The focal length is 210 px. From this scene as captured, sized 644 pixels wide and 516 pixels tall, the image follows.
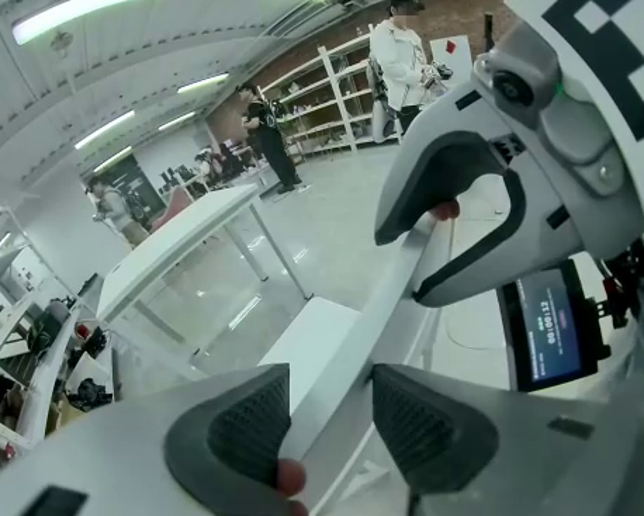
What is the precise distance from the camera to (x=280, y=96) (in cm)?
442.7

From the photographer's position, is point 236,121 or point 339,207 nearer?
point 339,207

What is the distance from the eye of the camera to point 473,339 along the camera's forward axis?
32.46 inches

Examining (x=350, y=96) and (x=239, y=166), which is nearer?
(x=350, y=96)

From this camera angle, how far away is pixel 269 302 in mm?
1466

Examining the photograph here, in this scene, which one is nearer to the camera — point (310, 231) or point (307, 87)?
point (310, 231)

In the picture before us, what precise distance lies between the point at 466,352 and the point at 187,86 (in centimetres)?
578.1

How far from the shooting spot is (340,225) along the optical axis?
1.913 metres

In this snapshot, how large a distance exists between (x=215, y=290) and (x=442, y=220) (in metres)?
2.044

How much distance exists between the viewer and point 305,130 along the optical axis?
4.322m

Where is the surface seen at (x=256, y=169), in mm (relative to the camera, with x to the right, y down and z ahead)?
(-1141, -1543, 3446)

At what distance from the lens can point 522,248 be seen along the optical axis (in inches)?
2.78

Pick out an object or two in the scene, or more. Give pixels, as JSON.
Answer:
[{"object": "backrest", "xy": [363, 332]}]

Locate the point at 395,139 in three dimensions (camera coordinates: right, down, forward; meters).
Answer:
(1.332, -2.153, 3.424)

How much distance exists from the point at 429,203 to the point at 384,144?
426.3cm

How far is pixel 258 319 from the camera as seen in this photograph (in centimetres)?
137.9

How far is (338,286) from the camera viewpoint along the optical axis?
53.51 inches

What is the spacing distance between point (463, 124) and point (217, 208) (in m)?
0.906
